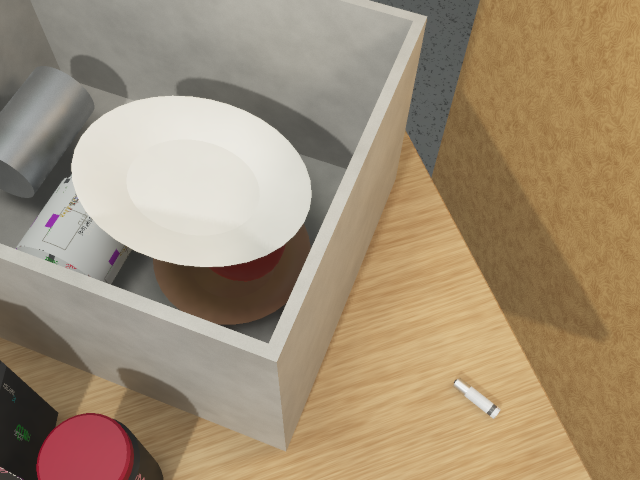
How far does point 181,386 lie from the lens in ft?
1.744

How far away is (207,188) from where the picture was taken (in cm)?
56.4

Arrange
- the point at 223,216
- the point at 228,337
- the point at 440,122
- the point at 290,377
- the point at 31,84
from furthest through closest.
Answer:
1. the point at 440,122
2. the point at 31,84
3. the point at 223,216
4. the point at 290,377
5. the point at 228,337

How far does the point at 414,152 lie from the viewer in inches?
29.37

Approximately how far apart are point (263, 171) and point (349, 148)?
13.8 centimetres

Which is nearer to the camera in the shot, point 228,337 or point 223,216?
point 228,337

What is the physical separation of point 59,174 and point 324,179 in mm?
274

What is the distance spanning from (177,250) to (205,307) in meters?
0.142

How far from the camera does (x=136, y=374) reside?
0.554 meters

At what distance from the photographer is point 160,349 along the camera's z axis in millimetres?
466

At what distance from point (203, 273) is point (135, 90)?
232 mm

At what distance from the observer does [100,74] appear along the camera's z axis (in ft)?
2.470

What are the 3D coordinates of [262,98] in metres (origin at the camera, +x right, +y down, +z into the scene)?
(-0.056, -0.139, 0.683)

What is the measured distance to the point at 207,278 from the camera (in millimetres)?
659

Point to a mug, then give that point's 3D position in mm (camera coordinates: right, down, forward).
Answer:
(39, 128), at (-255, -102, 633)

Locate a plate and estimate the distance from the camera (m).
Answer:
[191,181], 0.565 m

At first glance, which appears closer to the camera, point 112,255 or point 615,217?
point 112,255

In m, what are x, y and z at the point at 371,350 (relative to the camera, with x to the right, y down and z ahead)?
(0.047, 0.101, 0.634)

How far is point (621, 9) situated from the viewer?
750mm
